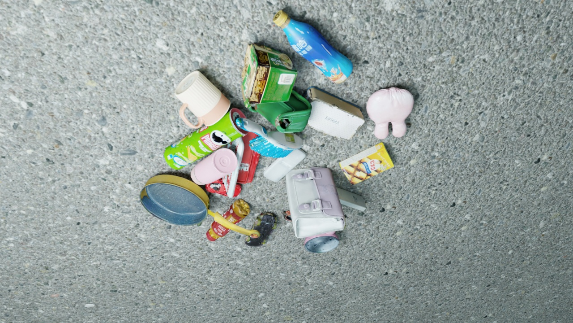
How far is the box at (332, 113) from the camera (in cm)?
106.4
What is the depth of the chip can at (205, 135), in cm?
103.7
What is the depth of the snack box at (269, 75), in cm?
93.5
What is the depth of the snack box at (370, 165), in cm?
121.4
